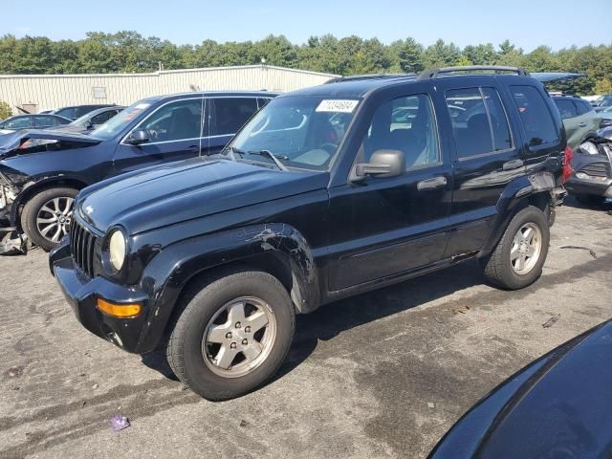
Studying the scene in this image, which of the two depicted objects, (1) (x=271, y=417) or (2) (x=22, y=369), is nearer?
(1) (x=271, y=417)

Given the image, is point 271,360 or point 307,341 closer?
point 271,360

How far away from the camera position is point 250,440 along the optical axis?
294cm

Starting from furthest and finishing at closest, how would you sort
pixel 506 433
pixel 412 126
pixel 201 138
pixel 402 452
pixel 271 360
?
pixel 201 138 > pixel 412 126 > pixel 271 360 > pixel 402 452 > pixel 506 433

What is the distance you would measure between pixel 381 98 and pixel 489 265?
6.68 ft

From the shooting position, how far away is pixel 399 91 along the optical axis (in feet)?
13.1

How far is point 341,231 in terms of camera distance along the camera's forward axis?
3.63 m

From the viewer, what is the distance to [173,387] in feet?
11.4

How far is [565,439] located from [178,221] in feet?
7.22

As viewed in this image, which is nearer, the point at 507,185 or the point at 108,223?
the point at 108,223

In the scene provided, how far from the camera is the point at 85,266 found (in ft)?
11.4

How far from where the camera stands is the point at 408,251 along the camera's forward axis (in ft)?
13.2

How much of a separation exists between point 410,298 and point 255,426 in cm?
230

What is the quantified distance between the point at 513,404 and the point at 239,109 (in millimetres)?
5978

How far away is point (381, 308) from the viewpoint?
470 centimetres

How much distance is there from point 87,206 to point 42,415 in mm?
1391

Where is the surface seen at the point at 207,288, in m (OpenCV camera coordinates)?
(-0.58, 0.35, 3.09)

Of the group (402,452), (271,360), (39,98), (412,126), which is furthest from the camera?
(39,98)

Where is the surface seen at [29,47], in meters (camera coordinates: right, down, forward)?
(-41.12, -27.06, 77.81)

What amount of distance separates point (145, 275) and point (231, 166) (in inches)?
49.0

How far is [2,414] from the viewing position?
3201 millimetres

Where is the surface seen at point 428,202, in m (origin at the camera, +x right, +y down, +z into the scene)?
(0.95, -0.21, 4.06)

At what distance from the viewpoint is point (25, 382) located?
355 cm
